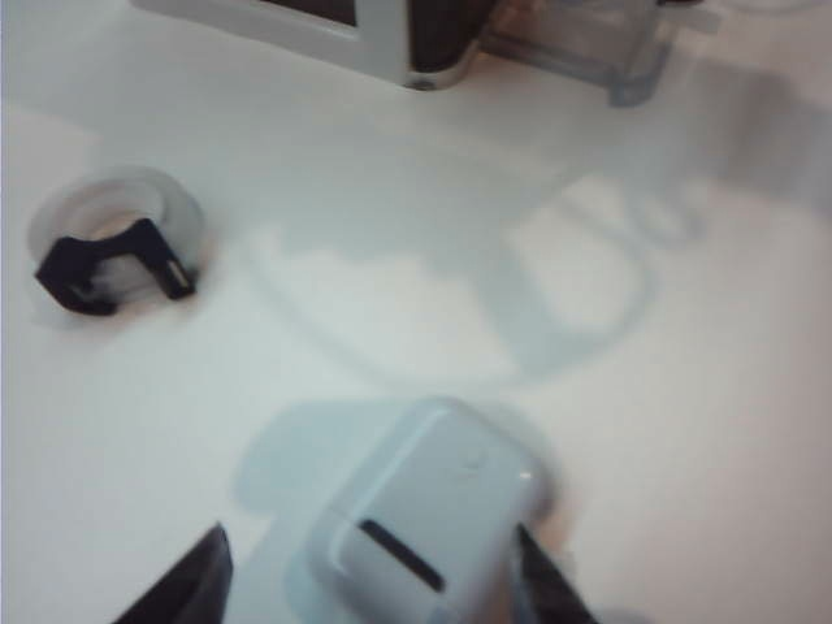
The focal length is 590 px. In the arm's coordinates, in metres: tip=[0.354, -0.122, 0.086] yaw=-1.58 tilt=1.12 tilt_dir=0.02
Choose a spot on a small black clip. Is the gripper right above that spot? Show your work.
Small black clip: pixel (65, 273)
Where the gripper would land: (392, 592)
Offset right in the image ≈ -0.100 m
Offset up in the image ≈ 0.084 m
Image right, in the arm's axes = (cos(yaw), sin(yaw)) = (cos(-1.58), sin(-1.58)) = (-0.009, -1.000)
Image up, in the arm's axes = (-sin(yaw), cos(yaw)) = (1.000, -0.009)
Move = offset right × image right + offset up × image up = -0.100 × (-0.009, -1.000) + 0.084 × (1.000, -0.009) = (0.085, 0.099) m
Goal = tip + move = (0.354, -0.122) + (0.085, 0.099) = (0.439, -0.023) m
Length of the move = √(0.085² + 0.099²) = 0.130 m
Lined up (within 0.02 m)? 0.130 ≥ 0.02, so no
